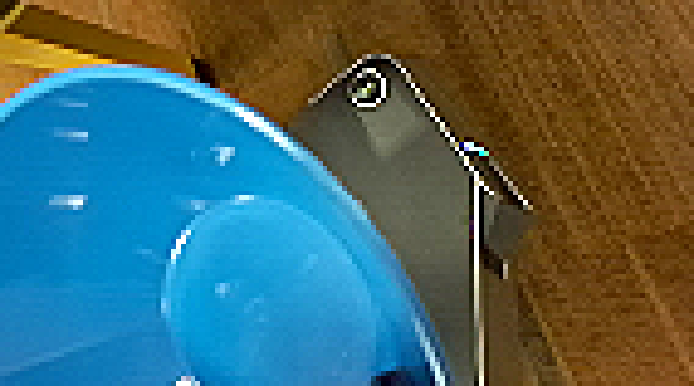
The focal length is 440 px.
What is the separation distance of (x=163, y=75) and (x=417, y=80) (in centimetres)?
53.7

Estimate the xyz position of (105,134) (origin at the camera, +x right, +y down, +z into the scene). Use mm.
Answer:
(-82, -20, 148)

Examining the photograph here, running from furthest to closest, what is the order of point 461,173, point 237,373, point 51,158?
point 461,173 > point 237,373 > point 51,158

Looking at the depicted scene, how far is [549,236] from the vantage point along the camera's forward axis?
31.30 inches

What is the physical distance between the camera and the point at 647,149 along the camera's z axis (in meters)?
0.72

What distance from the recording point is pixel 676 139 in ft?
2.31

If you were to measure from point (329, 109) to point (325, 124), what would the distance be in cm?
2.3

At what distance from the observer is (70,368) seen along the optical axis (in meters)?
0.17

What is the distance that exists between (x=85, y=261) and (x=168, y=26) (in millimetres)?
1173

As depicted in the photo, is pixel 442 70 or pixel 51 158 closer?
pixel 51 158

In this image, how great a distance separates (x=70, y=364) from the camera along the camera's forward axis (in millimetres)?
170

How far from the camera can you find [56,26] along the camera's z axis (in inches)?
30.15

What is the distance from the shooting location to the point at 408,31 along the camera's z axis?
88.7cm

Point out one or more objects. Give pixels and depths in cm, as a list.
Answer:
- blue bowl [163, 271]: 18.8 cm

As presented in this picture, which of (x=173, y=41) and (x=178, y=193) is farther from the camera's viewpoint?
(x=173, y=41)

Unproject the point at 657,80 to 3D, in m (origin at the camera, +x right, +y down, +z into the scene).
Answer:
(0.493, -0.179, 0.709)

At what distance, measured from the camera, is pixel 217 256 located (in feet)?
0.58

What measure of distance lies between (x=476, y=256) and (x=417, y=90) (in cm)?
23.0
